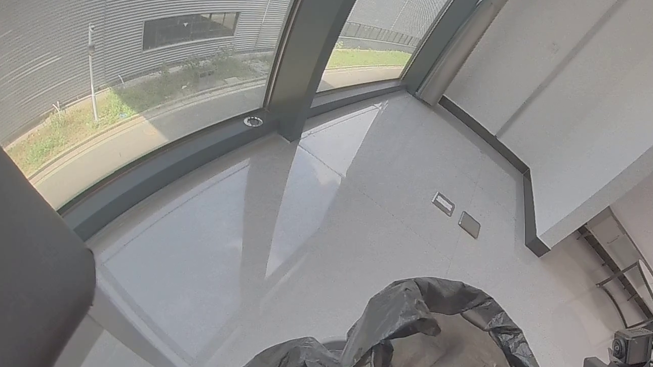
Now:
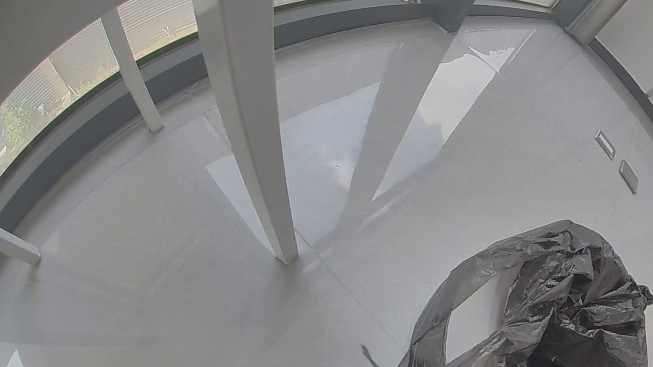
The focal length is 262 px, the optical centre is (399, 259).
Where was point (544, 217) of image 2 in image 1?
[377, 294]
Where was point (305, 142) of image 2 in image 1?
[176, 284]
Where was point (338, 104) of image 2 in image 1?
[197, 244]
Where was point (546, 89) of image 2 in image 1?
[384, 172]
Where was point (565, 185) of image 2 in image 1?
[398, 258]
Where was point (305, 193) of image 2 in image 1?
[182, 326]
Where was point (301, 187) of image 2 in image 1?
[178, 322]
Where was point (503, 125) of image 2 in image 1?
[337, 224]
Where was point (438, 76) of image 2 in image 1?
[278, 194]
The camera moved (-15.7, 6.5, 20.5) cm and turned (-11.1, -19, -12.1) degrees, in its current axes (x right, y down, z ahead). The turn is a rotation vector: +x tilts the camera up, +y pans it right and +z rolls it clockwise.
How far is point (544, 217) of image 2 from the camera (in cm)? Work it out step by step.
Same point in image 1: (377, 294)
Lens distortion: too large to triangulate
Estimated depth: about 57.6 cm
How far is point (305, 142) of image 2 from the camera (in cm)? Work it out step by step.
Same point in image 1: (176, 284)
Lens distortion: too large to triangulate
Estimated depth: about 42.7 cm
